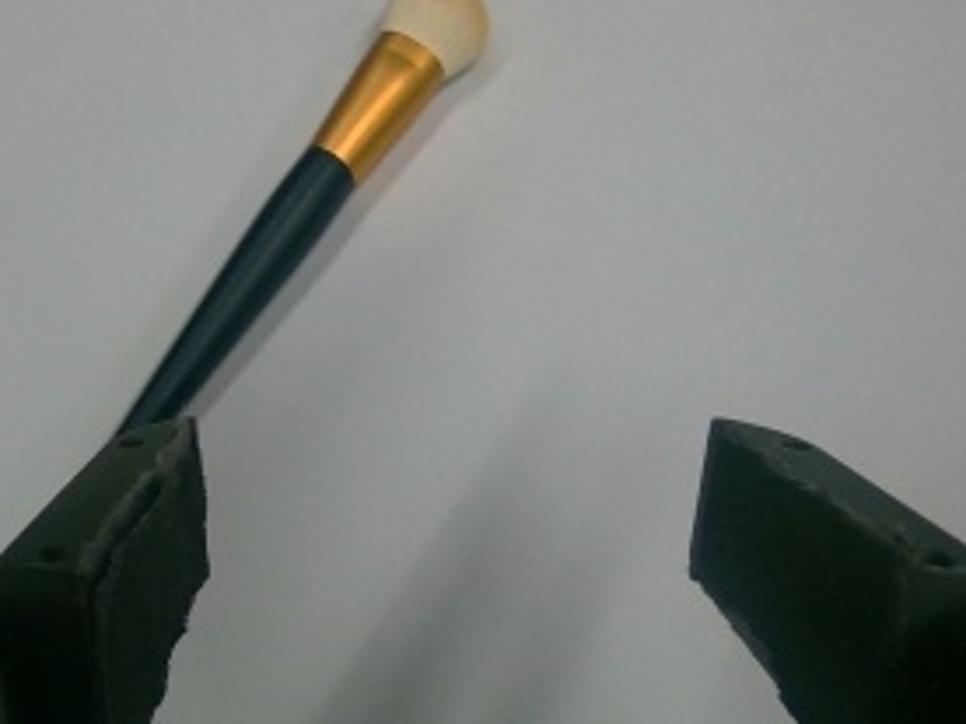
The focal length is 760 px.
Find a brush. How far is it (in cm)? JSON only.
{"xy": [330, 166], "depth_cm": 20.4}
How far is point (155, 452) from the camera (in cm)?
9.1
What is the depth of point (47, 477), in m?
0.184
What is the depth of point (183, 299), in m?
0.203
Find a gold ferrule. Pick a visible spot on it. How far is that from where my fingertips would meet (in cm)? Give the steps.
Where the fingertips would meet: pixel (450, 470), depth ≈ 11.4 cm
Gold ferrule: pixel (397, 78), depth ≈ 21.3 cm
Ahead = object depth − fingertip depth = 21.3 − 11.4 = 9.9 cm
Right of the fingertips ≈ -0.6 cm
Down from the fingertips ≈ -10.4 cm
Distance = √(ahead² + right² + down²) = √(9.9² + (-0.6)² + (-10.4)²) = 14.4 cm
